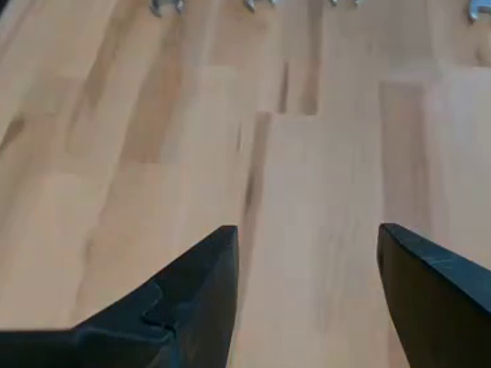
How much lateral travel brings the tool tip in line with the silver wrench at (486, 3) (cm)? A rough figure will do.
17 to the right
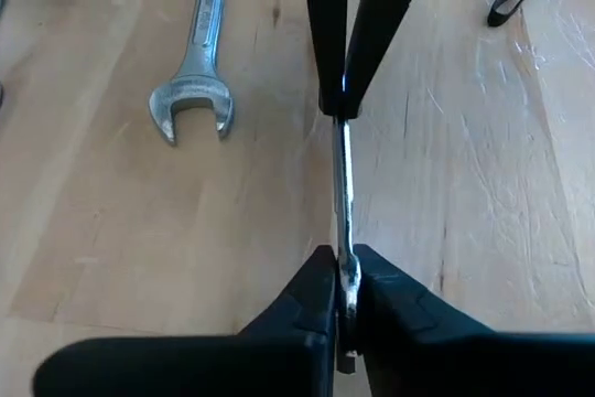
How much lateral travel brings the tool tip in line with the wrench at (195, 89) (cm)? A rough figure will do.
5 to the left
